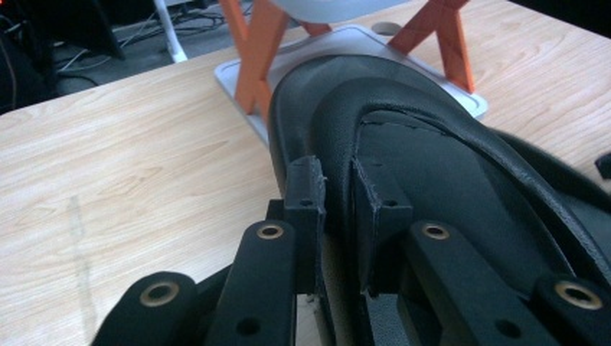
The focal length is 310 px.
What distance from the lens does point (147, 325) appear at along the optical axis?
2.07 inches

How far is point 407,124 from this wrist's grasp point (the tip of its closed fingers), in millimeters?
106

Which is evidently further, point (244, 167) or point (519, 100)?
point (519, 100)

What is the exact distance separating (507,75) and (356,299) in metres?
0.44

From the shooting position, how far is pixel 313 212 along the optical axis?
79mm

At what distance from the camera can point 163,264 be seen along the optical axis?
0.821 feet

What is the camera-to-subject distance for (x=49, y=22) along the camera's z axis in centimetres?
160.8

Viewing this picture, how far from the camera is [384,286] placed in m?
0.08

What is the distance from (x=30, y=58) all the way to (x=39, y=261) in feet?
6.17

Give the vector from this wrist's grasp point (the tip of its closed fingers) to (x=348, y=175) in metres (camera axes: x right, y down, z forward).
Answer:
(0.006, -0.007, 0.002)

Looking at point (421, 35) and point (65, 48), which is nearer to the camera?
point (421, 35)

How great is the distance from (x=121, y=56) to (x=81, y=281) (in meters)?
1.56

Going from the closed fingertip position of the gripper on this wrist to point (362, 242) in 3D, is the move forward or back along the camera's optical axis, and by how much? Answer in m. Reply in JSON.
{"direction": "back", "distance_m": 0.027}

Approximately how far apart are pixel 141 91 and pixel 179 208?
0.695ft

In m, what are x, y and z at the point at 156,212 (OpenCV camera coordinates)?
(-0.136, 0.036, 0.284)

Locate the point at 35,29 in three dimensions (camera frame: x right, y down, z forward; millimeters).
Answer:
(-1422, -756, 1635)

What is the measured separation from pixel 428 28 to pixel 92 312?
0.44 meters

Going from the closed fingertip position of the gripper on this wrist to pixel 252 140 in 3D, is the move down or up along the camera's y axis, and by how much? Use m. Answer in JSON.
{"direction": "up", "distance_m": 0.043}

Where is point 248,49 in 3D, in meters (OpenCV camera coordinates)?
(-0.048, -0.103, 0.261)

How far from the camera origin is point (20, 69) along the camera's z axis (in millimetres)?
1282

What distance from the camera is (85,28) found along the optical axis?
4.819 feet

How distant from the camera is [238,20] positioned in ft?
0.85

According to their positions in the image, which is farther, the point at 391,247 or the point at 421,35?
the point at 421,35

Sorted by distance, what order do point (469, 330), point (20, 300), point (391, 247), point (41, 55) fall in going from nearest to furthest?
point (469, 330), point (391, 247), point (20, 300), point (41, 55)

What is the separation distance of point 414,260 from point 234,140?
29.6 centimetres

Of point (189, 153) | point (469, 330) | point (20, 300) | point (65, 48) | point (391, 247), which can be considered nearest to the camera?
point (469, 330)

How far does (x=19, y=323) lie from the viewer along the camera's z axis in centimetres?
22.5
